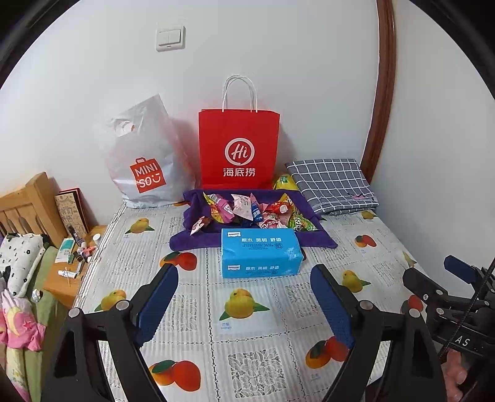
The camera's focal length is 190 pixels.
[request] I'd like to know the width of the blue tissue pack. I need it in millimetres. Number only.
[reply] 98
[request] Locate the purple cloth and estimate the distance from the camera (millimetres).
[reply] <198, 241>, 405 millimeters
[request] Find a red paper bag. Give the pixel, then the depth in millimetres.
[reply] <238, 148>, 511 millimeters
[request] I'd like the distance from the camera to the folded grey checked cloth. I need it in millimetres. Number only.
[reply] 629
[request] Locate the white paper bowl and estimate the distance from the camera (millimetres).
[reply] Not in view
